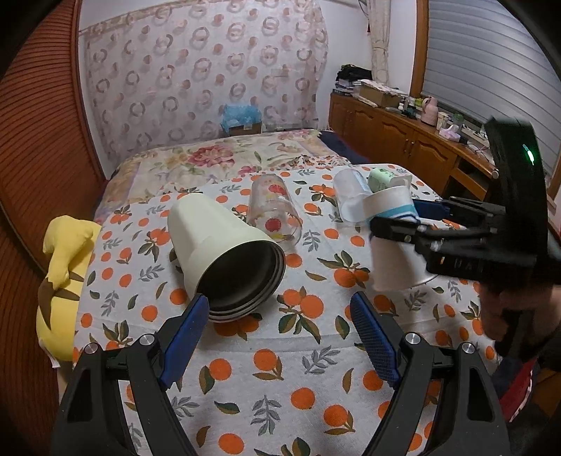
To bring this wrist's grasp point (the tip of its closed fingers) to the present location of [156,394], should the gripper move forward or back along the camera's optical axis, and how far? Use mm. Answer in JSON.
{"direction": "back", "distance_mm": 87}

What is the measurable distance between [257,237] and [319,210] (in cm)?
18.4

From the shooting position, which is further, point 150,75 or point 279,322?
point 150,75

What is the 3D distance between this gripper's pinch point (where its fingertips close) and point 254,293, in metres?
0.089

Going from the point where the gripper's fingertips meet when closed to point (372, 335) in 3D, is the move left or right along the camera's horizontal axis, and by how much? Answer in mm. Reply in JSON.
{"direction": "right", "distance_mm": 41}

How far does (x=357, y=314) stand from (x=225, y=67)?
212.3 centimetres

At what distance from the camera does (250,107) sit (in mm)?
1743

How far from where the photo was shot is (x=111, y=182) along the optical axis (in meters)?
0.824

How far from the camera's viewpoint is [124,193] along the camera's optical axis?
75.6 centimetres

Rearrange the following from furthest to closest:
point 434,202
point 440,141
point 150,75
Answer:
point 150,75
point 440,141
point 434,202

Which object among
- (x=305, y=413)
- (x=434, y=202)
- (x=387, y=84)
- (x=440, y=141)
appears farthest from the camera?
(x=387, y=84)

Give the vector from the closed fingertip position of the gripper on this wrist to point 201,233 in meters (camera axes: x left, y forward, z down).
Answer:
(0.064, 0.038, -0.039)

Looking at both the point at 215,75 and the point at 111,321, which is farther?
the point at 215,75

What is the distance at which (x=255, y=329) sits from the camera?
193 mm

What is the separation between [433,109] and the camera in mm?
1119

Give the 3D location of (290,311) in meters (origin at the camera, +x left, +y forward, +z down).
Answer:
(-0.010, 0.210, 0.073)

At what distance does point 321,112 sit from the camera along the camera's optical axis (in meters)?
2.030

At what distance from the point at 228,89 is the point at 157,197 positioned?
5.927 ft

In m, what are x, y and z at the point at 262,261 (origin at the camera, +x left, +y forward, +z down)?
(0.017, 0.212, 0.022)

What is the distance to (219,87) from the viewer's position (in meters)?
1.551

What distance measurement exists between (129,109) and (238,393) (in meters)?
2.193

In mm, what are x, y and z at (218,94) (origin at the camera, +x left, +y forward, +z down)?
(564, 1597, -1316)

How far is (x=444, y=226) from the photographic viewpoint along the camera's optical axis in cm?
31.3

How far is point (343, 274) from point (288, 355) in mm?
114

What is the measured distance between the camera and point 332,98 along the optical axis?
1.908 meters

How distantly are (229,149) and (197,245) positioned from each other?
1156 mm

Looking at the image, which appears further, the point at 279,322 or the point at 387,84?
the point at 387,84
